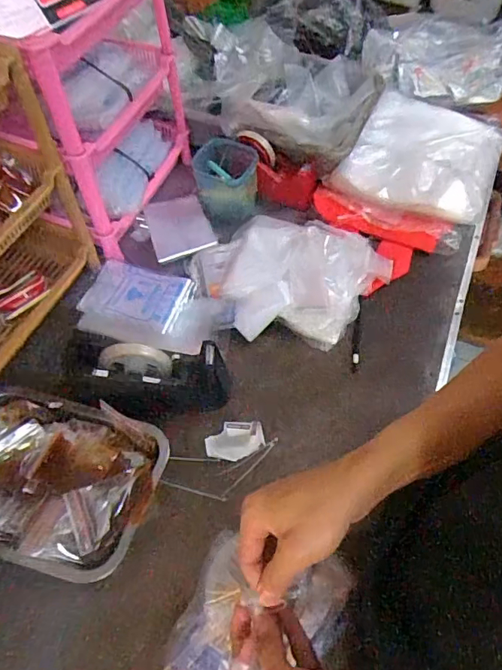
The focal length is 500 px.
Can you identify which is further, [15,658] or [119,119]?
[119,119]

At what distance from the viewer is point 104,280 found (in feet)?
2.72

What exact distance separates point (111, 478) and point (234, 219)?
1.585ft

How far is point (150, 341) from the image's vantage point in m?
0.77

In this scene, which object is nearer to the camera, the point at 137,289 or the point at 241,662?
the point at 241,662

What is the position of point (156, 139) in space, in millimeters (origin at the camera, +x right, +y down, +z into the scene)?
(-164, -355, 952)

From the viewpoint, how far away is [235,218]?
2.926 ft

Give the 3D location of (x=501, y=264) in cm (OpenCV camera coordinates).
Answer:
(89.2, -24.9, 167.1)

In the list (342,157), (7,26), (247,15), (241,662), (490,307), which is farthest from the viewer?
(490,307)

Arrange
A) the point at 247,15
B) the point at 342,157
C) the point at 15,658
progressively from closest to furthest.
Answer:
1. the point at 15,658
2. the point at 342,157
3. the point at 247,15

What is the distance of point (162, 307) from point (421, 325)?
409 mm

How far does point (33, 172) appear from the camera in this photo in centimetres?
72.3

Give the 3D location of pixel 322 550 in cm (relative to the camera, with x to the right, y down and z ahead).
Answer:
(5.6, 16.4, 36.7)

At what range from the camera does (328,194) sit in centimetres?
90.7

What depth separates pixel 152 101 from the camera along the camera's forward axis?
0.91 m

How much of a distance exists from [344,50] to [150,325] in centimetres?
73.0

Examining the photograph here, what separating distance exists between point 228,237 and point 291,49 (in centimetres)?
47.8

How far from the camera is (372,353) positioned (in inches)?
29.48

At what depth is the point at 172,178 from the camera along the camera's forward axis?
3.285ft

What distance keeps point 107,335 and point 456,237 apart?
60.5 centimetres

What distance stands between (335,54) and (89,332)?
2.516 ft

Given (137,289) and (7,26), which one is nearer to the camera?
(7,26)

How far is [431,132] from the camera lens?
98.6 cm
